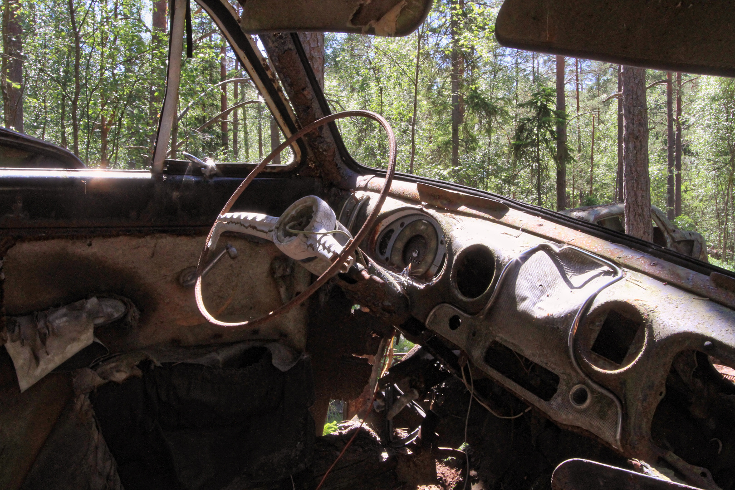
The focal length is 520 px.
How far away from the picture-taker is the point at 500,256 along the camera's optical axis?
2.09m

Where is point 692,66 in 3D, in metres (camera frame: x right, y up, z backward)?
(0.68, 0.38, -1.11)

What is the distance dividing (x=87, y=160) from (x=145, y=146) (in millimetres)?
1253

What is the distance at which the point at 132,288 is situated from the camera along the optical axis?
99.4 inches

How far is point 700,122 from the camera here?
23.8m

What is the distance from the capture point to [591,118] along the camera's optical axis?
3238cm

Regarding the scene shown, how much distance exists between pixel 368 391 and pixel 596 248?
1.61 metres

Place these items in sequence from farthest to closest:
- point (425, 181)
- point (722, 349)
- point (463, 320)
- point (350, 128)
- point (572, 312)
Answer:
point (350, 128) → point (425, 181) → point (463, 320) → point (572, 312) → point (722, 349)

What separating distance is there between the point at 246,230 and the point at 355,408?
5.46 ft

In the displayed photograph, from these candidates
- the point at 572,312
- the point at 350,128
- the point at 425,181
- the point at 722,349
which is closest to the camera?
the point at 722,349

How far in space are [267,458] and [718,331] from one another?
1921 mm

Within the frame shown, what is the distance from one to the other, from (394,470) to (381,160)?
11293 millimetres

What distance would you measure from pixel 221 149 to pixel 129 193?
13058 mm

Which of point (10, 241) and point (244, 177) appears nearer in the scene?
point (10, 241)

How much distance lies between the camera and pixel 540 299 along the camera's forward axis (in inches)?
74.3

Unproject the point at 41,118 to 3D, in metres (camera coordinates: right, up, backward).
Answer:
(-9.43, 3.65, -15.16)

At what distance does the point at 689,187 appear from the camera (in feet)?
102

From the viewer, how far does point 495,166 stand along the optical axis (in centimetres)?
1695

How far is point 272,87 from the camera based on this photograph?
2887 mm

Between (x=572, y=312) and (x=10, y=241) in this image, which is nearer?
(x=572, y=312)

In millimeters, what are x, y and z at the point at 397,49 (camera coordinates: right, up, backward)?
(817, 5379, -14414)

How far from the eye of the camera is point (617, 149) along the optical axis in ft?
87.6

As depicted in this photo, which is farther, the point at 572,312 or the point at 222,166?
the point at 222,166
